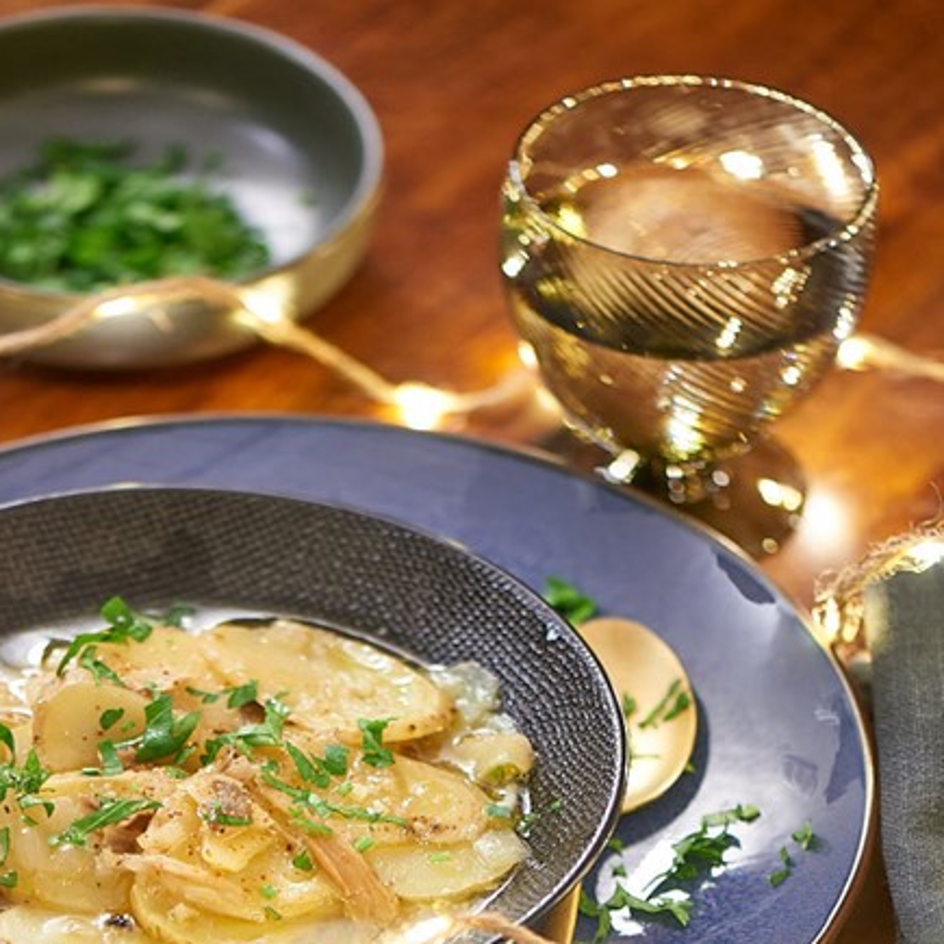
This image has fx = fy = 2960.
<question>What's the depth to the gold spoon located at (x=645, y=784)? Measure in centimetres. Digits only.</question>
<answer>66.5</answer>
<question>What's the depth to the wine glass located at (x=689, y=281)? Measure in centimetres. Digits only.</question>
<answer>71.5</answer>
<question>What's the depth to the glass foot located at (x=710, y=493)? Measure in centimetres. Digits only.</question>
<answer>77.0</answer>
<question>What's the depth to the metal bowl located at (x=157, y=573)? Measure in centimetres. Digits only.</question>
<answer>71.2</answer>
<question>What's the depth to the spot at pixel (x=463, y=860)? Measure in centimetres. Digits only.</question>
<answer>63.1</answer>
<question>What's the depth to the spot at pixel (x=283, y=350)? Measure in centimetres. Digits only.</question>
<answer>82.0</answer>
